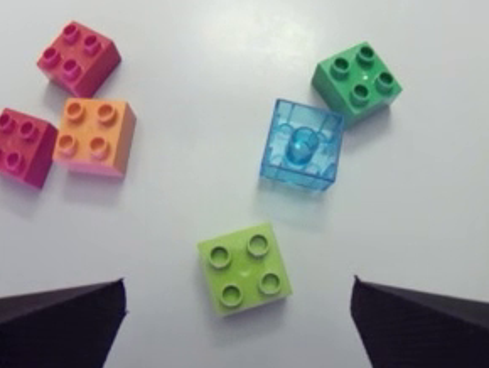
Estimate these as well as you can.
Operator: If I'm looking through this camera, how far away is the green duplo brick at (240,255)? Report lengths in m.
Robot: About 0.152m.
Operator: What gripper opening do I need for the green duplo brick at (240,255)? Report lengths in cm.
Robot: 3.1cm
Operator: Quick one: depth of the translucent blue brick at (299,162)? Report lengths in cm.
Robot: 16.0cm.
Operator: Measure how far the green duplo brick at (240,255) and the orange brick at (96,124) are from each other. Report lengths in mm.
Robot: ~87mm
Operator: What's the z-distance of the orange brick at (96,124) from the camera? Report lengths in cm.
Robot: About 16.5cm.
